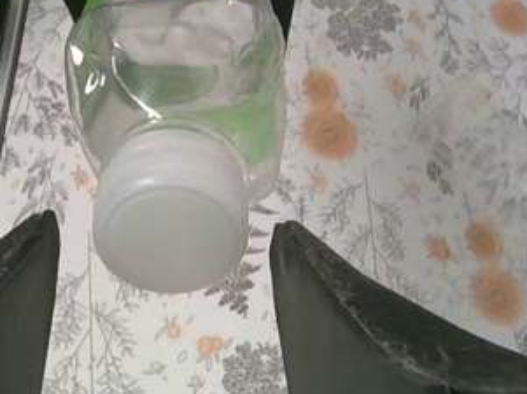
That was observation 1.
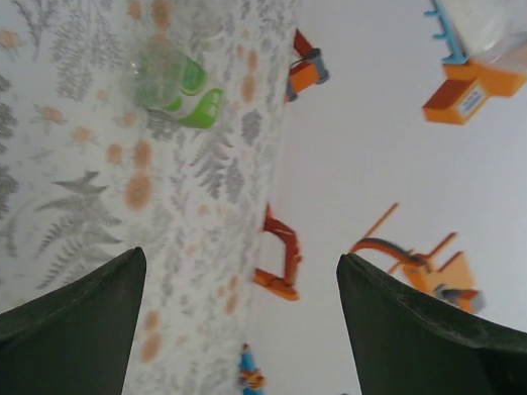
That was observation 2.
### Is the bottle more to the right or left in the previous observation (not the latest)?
left

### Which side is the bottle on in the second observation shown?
left

